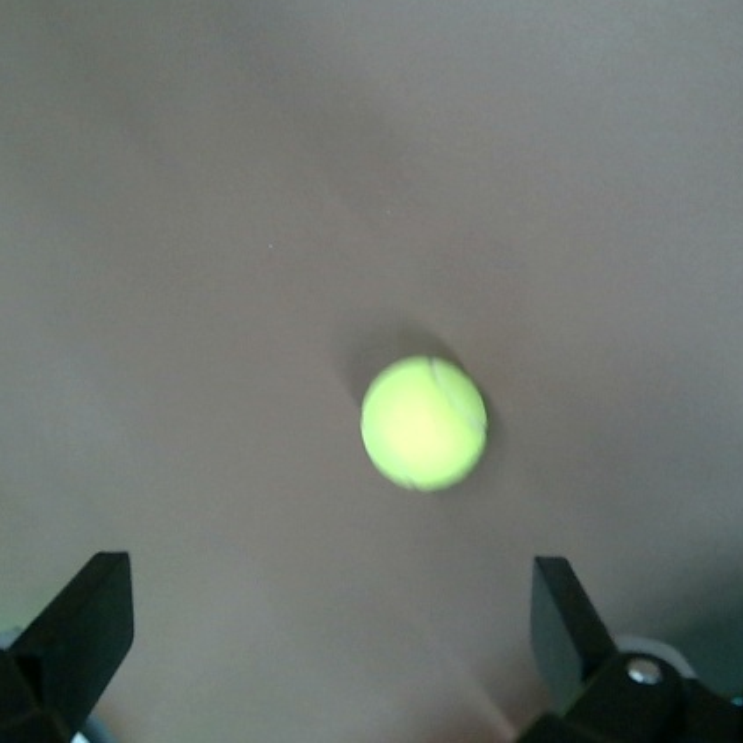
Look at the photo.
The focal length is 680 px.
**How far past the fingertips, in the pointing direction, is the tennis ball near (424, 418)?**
Approx. 18.4 centimetres.

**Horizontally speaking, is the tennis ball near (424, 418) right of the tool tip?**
Yes.

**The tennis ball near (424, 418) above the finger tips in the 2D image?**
Yes.

